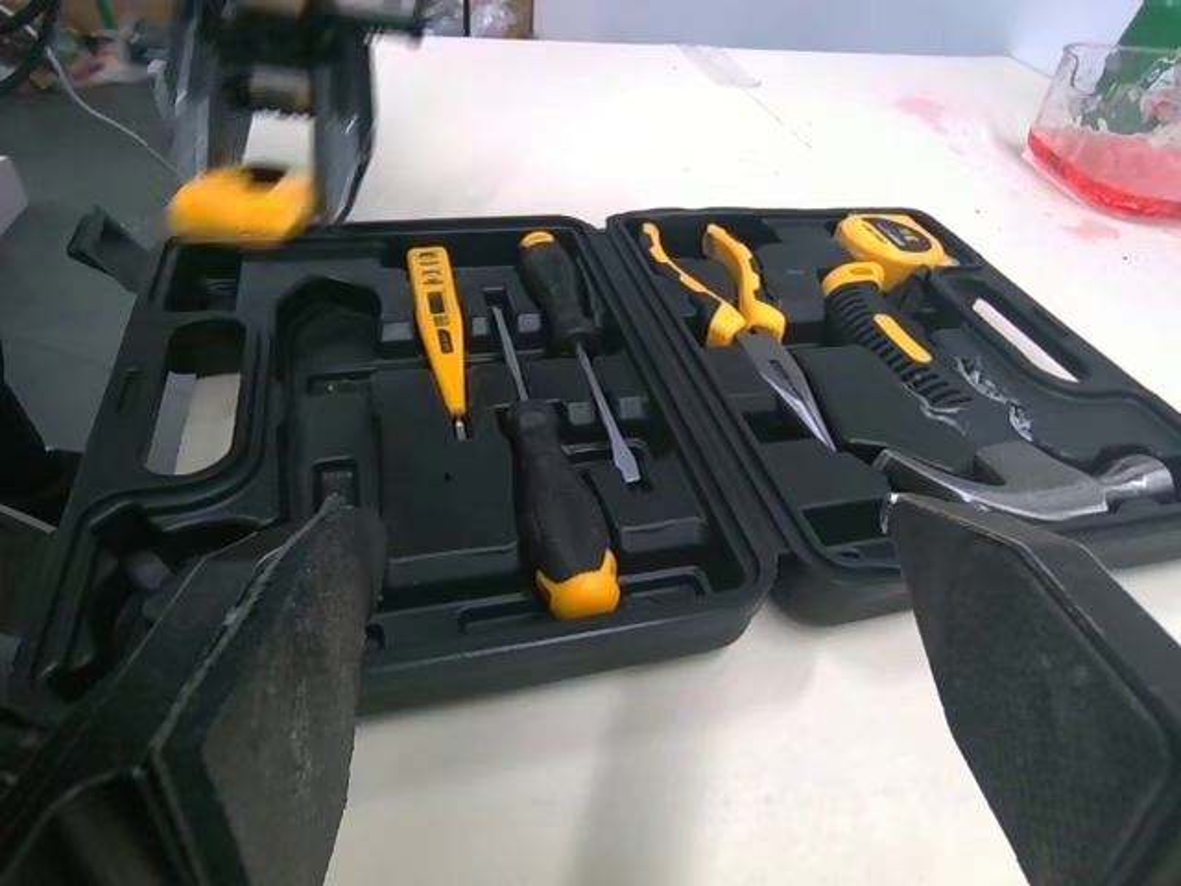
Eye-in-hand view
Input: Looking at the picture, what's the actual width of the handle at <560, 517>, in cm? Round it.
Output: 2
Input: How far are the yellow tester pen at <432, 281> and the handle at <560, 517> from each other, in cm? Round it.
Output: 14
